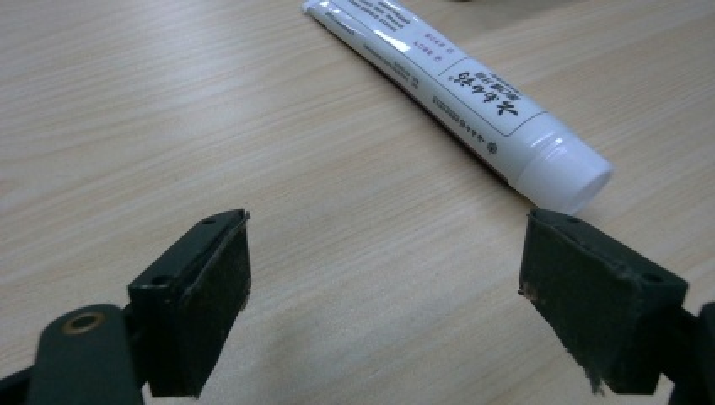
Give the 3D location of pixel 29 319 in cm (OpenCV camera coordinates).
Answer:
(-11.0, 3.9, 12.1)

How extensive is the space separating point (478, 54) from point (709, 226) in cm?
13.5

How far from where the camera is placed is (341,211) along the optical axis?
0.486 ft

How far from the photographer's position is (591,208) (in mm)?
149

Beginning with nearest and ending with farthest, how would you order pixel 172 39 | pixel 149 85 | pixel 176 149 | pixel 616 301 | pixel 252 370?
1. pixel 616 301
2. pixel 252 370
3. pixel 176 149
4. pixel 149 85
5. pixel 172 39

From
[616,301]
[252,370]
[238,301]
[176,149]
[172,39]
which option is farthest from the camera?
[172,39]

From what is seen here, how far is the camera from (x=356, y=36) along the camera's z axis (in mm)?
200

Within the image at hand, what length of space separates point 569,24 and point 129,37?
27.3 centimetres

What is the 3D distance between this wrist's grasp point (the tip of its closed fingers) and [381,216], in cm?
3.4

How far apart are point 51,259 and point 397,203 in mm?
132

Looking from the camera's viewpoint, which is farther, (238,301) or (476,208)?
(476,208)

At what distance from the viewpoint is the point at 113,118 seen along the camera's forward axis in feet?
0.581

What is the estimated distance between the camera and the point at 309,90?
0.628 feet

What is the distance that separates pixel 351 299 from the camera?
0.127 m

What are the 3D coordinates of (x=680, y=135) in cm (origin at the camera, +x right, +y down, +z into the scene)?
(15.5, -3.2, 17.4)

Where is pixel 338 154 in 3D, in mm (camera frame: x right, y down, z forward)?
(-9, -22, 166)

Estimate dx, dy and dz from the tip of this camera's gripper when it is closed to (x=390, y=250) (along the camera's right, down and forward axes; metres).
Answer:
(0.003, 0.011, 0.024)

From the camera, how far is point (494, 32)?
0.738 ft

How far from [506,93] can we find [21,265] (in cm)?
19.6

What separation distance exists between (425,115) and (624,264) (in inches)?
5.07

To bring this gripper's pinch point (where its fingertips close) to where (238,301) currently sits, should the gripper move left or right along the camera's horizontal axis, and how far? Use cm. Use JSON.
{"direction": "left", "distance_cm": 3.8}

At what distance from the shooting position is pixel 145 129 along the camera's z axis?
173 mm

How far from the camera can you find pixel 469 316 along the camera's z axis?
4.87 inches

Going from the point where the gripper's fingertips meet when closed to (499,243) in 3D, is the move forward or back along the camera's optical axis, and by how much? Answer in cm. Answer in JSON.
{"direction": "forward", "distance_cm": 2.6}

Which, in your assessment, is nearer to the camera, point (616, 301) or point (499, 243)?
point (616, 301)

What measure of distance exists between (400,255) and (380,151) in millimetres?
53

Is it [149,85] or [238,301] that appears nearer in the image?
[238,301]
